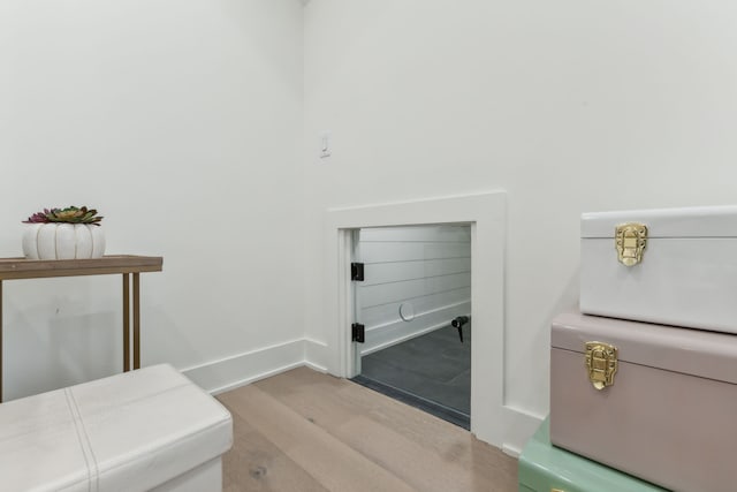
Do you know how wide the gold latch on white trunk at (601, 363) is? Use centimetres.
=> 4.1 cm.
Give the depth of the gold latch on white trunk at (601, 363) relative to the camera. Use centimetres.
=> 53.6 cm.
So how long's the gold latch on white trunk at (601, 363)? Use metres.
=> 0.063 m.
